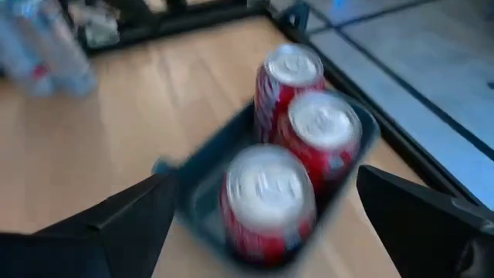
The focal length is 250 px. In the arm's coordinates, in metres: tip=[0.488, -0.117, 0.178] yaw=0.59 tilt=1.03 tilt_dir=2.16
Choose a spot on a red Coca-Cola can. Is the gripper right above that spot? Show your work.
Red Coca-Cola can: at (290, 72)
Spot straight below the gripper: (263, 221)
Error right in the picture ≈ 0.030 m
Error up in the picture ≈ 0.133 m
Picture right, in the arm's axes = (cos(yaw), sin(yaw)) = (cos(0.59), sin(0.59)) = (0.831, 0.556)
Picture up, in the arm's axes = (-sin(yaw), cos(yaw)) = (-0.556, 0.831)
Move = error right × picture right + error up × picture up = 0.030 × (0.831, 0.556) + 0.133 × (-0.556, 0.831) = (-0.049, 0.127) m
New position = tip + move = (0.488, -0.117) + (-0.049, 0.127) = (0.439, 0.010) m
Length of the move = √((-0.049)² + 0.127²) = 0.136 m
Lined up (within 0.02 m)? 0.136 ≥ 0.02, so no
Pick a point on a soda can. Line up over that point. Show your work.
Soda can: at (266, 196)
Spot straight below the gripper: (263, 221)
Error right in the picture ≈ 0.003 m
Error up in the picture ≈ 0.015 m
Picture right, in the arm's axes = (cos(yaw), sin(yaw)) = (cos(0.59), sin(0.59)) = (0.831, 0.556)
Picture up, in the arm's axes = (-sin(yaw), cos(yaw)) = (-0.556, 0.831)
Move = error right × picture right + error up × picture up = 0.003 × (0.831, 0.556) + 0.015 × (-0.556, 0.831) = (-0.006, 0.014) m
New position = tip + move = (0.488, -0.117) + (-0.006, 0.014) = (0.482, -0.103) m
Length of the move = √((-0.006)² + 0.014²) = 0.015 m
Already lined up (within 0.02 m)? 0.015 < 0.02, so yes
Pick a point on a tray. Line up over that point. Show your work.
Tray: at (201, 172)
Spot straight below the gripper: (263, 221)
Error right in the picture ≈ -0.060 m
Error up in the picture ≈ 0.094 m
Picture right, in the arm's axes = (cos(yaw), sin(yaw)) = (cos(0.59), sin(0.59)) = (0.831, 0.556)
Picture up, in the arm's axes = (-sin(yaw), cos(yaw)) = (-0.556, 0.831)
Move = error right × picture right + error up × picture up = -0.060 × (0.831, 0.556) + 0.094 × (-0.556, 0.831) = (-0.102, 0.045) m
New position = tip + move = (0.488, -0.117) + (-0.102, 0.045) = (0.386, -0.072) m
Length of the move = √((-0.102)² + 0.045²) = 0.111 m
Already lined up (within 0.02 m)? 0.111 ≥ 0.02, so no
